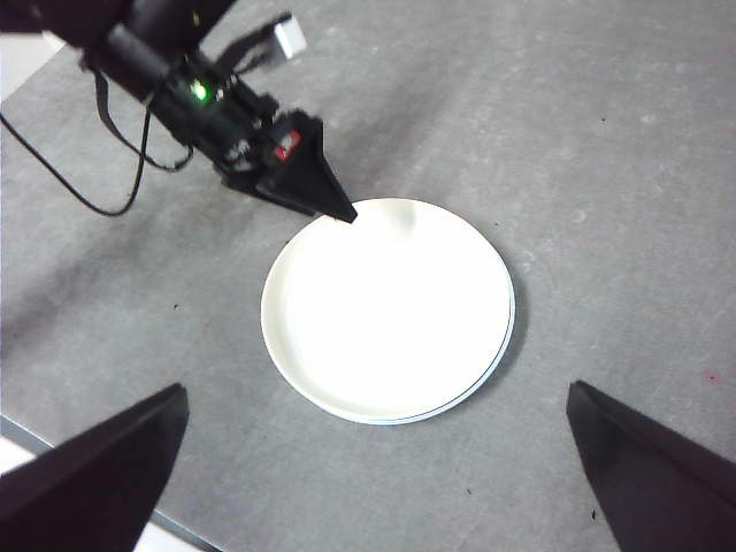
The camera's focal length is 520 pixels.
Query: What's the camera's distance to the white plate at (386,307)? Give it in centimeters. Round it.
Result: 45 cm.
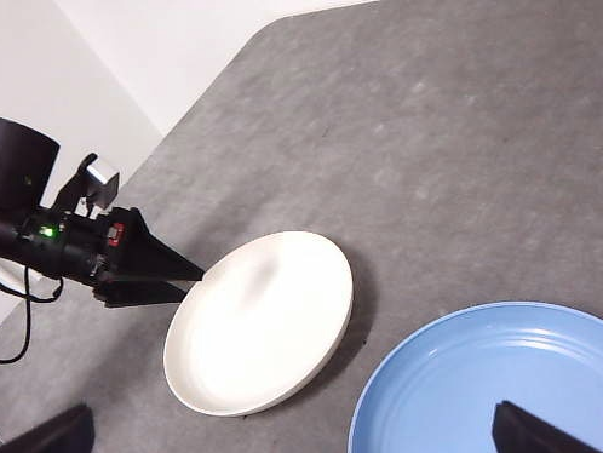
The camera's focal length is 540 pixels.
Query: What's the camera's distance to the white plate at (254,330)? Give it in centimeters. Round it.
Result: 51 cm.
